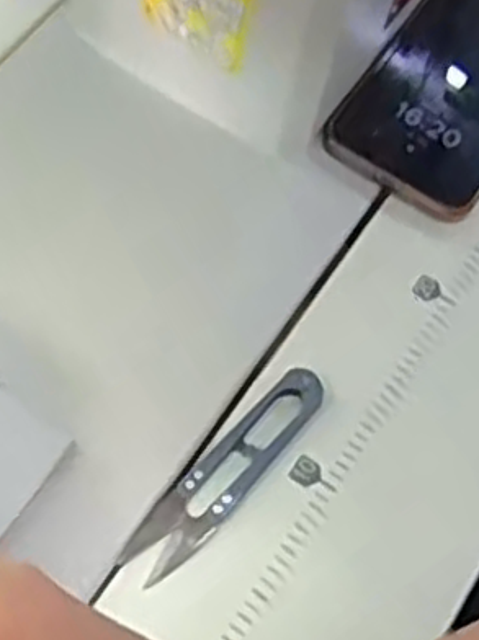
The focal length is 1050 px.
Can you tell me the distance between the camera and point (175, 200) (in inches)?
18.44

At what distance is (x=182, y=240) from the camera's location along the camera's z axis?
0.46 meters

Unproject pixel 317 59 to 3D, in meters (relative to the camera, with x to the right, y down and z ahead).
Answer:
(0.031, -0.104, 0.412)

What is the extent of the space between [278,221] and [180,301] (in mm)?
57

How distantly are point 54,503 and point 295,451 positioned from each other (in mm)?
96

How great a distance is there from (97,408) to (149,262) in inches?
2.78

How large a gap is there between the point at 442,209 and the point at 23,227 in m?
0.19

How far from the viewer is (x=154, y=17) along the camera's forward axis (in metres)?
0.44

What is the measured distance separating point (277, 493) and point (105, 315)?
0.10 m

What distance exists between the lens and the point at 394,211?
18.50 inches

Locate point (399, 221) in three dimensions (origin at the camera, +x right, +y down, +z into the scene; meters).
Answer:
(0.072, -0.045, 0.468)

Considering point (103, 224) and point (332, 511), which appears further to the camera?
point (103, 224)

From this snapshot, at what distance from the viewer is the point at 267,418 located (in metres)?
0.42

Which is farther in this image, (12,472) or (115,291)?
(115,291)

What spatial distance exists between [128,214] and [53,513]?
137mm

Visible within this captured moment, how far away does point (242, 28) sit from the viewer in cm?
41.4

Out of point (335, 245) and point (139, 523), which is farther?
point (335, 245)

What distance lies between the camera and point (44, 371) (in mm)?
433

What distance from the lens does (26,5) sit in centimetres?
48.9

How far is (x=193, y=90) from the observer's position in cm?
46.4

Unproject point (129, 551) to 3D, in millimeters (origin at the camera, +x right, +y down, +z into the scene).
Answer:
(-42, 87, 403)
